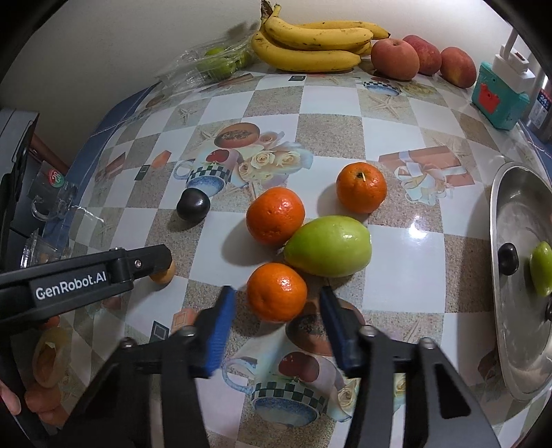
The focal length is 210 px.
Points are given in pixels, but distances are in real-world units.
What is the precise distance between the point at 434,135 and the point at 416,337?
0.642 feet

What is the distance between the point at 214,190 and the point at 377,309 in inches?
6.57

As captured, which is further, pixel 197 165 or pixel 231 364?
pixel 197 165

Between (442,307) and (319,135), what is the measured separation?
18.2cm

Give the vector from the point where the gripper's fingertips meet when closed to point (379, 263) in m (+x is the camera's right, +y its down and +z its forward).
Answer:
(0.072, -0.018, 0.005)

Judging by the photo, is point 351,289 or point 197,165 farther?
point 197,165

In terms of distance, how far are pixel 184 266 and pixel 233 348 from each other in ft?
0.258

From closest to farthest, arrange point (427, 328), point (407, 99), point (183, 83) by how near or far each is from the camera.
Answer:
1. point (427, 328)
2. point (407, 99)
3. point (183, 83)

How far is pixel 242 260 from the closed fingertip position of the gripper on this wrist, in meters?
0.042

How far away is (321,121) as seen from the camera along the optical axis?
7.47 inches

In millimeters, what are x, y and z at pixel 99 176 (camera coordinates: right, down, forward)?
(-311, -108, 269)

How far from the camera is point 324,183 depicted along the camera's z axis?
0.541 feet

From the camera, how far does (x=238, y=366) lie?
127 mm

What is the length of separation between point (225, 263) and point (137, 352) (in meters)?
0.102

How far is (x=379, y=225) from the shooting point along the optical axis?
0.470 feet

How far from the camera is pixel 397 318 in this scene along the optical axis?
0.117m

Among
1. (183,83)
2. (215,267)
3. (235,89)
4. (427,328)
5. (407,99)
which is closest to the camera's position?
(427,328)

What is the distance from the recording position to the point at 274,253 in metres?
0.153

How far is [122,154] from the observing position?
26.4 cm

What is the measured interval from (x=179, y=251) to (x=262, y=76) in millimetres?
277

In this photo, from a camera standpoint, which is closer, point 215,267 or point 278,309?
point 278,309

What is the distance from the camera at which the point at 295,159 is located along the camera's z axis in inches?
7.05

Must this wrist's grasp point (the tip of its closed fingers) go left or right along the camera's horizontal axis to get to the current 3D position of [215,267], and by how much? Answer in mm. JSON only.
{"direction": "left", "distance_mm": 47}

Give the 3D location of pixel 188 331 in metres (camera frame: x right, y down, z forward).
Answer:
(-0.035, 0.038, 0.074)

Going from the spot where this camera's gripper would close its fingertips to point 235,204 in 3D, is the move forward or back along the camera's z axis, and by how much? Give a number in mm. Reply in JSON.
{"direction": "forward", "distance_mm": 48}

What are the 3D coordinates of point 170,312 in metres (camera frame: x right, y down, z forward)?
(-0.087, 0.062, 0.153)

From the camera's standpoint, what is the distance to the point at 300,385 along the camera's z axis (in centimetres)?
11.5
